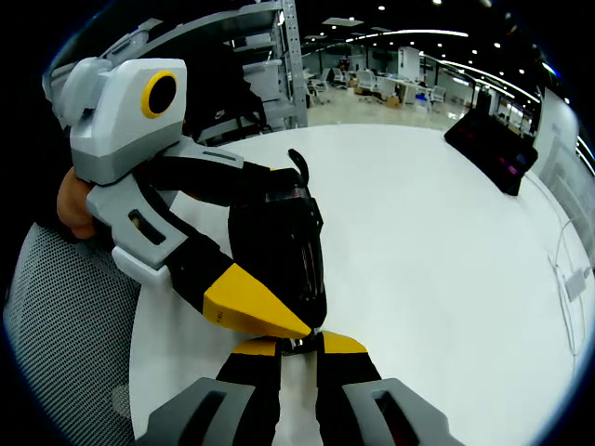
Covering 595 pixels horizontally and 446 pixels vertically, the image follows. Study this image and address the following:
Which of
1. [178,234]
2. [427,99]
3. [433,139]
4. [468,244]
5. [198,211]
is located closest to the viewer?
[178,234]

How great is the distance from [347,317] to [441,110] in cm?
527.9

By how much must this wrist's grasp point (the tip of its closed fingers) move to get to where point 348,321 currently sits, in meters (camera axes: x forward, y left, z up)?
(0.006, -0.032, 0.000)

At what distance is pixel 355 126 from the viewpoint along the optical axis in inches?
14.78

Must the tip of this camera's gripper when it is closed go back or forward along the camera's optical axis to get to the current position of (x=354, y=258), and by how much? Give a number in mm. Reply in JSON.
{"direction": "forward", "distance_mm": 40}

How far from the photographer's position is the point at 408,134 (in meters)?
0.351

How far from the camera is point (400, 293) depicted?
14.0cm

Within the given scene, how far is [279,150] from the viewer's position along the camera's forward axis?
0.319m

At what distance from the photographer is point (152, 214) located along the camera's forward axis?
74mm

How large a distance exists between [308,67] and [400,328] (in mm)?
5563

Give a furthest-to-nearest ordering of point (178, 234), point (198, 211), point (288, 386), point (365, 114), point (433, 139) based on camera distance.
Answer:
point (365, 114) → point (433, 139) → point (198, 211) → point (288, 386) → point (178, 234)

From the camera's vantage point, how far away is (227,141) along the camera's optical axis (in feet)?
2.885

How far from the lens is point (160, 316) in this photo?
0.142 m

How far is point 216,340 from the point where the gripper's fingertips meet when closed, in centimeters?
7.2

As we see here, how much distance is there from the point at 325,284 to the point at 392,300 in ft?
0.184

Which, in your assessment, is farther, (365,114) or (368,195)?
(365,114)

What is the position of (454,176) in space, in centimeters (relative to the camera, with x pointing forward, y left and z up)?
(24.1, -25.7, 10.1)

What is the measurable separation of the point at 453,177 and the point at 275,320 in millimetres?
335

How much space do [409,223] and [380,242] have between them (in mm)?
46

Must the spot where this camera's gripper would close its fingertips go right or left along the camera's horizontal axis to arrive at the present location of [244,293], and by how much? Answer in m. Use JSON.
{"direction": "left", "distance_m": 0.026}

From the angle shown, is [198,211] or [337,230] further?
[198,211]

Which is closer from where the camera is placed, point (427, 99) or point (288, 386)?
point (288, 386)

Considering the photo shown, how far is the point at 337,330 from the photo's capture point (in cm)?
12.9

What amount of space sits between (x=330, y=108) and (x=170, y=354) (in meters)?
3.561

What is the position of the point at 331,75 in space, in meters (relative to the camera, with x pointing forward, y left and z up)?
(3.722, -0.815, 4.105)

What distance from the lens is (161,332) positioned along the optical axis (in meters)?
0.131

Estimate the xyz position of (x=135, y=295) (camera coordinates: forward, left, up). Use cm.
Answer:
(16.1, 18.9, -6.7)
